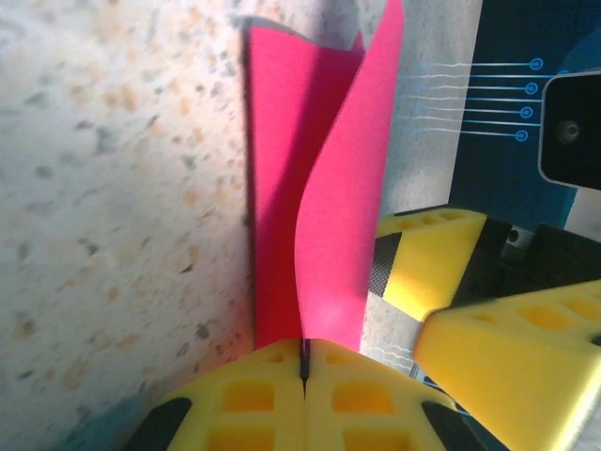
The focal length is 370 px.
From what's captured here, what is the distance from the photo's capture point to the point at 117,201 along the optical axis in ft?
0.180

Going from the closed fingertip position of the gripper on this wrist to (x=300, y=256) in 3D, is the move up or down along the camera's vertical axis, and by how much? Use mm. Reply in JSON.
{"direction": "up", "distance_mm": 26}

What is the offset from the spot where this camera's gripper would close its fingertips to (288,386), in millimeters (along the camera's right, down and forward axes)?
(-3, -5, -27)

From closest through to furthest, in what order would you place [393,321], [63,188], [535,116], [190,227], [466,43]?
[63,188] → [190,227] → [393,321] → [466,43] → [535,116]

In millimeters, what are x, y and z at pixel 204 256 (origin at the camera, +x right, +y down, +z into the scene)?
(-20, 7, 75)

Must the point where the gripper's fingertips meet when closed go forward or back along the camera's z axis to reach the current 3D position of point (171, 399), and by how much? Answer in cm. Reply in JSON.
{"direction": "back", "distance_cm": 3.1}

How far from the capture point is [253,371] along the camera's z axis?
7.2 centimetres

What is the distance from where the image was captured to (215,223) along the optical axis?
0.251 ft

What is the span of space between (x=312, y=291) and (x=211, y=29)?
6.8 cm

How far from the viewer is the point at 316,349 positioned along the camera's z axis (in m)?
0.082

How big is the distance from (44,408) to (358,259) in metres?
0.087

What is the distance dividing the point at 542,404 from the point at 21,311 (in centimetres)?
10.0

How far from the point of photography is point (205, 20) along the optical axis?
2.52 inches

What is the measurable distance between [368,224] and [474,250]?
7.0 centimetres

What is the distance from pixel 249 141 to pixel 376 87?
4.4 cm

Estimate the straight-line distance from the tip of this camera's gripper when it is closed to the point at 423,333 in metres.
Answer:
0.032

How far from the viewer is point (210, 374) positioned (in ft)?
0.231

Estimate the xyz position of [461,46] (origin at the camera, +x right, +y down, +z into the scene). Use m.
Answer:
(0.179, -0.198, 0.402)

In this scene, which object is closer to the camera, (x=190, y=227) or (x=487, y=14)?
(x=190, y=227)

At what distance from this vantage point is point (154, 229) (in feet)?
0.205

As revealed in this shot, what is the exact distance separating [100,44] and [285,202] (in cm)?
5.1

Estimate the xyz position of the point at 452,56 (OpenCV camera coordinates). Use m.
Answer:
(0.146, -0.162, 0.349)

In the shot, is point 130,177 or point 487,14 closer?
point 130,177

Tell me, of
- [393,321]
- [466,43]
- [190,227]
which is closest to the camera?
[190,227]

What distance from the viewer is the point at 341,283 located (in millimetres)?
112

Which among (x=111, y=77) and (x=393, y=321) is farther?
(x=393, y=321)

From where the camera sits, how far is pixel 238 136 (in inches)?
3.09
